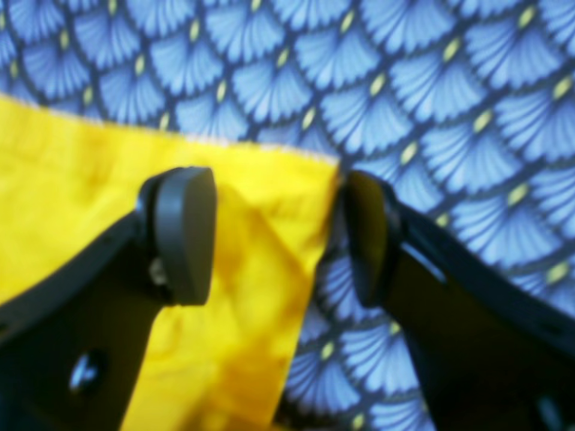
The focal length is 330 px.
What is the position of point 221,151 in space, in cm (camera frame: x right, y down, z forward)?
(-2.8, -2.7, 13.6)

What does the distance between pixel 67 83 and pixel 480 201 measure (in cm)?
18.4

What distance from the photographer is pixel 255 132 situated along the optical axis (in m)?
0.13

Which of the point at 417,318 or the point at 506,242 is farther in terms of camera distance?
the point at 506,242

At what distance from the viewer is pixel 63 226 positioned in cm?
14.3

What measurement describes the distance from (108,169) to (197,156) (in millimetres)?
42

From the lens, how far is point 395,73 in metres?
0.13

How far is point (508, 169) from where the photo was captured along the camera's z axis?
0.393ft

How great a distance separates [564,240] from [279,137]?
0.11m

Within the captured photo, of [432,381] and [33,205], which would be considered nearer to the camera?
[432,381]

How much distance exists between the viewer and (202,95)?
0.14 metres

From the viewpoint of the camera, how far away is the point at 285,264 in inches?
5.01

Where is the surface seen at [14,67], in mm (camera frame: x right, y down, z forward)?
(-133, -72, 155)

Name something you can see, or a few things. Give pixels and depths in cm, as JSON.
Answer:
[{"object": "T-shirt", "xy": [14, 210], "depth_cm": 14.7}]

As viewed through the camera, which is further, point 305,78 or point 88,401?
point 305,78

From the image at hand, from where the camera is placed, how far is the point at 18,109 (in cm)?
15.3

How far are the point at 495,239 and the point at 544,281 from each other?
2.1 centimetres

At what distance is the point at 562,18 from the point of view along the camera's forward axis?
121 millimetres
